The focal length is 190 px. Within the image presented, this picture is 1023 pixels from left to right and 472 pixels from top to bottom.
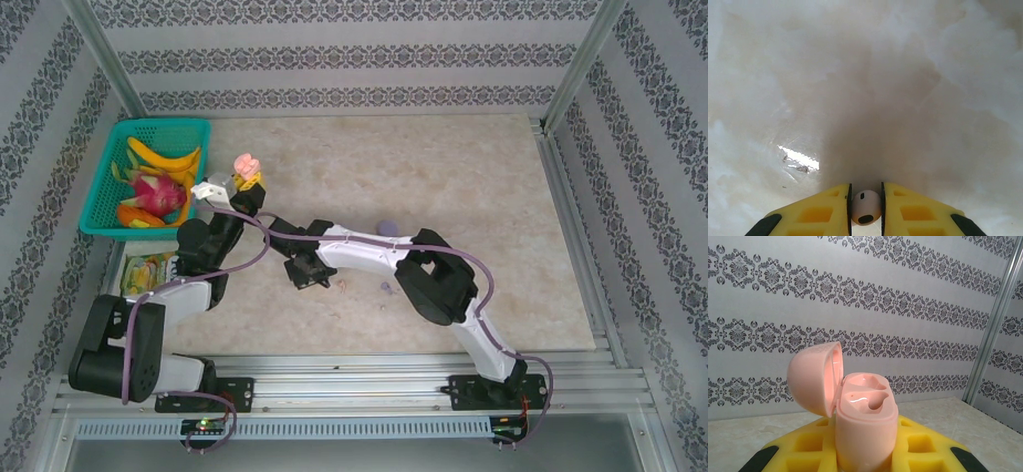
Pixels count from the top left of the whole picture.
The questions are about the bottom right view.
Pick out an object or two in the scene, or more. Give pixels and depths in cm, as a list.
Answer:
- pink charging case [866,427]: 5.5 cm

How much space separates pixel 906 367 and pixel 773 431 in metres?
0.44

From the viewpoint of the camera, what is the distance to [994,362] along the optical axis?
786 millimetres

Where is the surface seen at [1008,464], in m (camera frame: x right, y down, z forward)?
(0.361, 0.270, 0.473)

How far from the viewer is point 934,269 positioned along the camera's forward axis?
594 mm

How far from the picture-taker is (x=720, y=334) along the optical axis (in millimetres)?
399

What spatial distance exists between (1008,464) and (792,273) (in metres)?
0.68

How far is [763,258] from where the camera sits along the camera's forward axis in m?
0.39

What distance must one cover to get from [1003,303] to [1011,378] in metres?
0.29

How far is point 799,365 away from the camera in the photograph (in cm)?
6.2

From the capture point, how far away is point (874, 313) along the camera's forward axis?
0.55 m

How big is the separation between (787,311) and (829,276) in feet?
0.43

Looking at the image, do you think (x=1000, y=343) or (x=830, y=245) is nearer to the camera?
(x=830, y=245)

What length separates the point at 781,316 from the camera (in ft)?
1.45

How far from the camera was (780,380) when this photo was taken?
1.586 ft

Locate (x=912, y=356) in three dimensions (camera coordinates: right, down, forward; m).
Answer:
(0.169, 0.002, 0.658)

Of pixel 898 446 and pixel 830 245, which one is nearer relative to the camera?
pixel 898 446

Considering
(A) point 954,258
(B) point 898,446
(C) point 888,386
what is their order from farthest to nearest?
(A) point 954,258, (C) point 888,386, (B) point 898,446
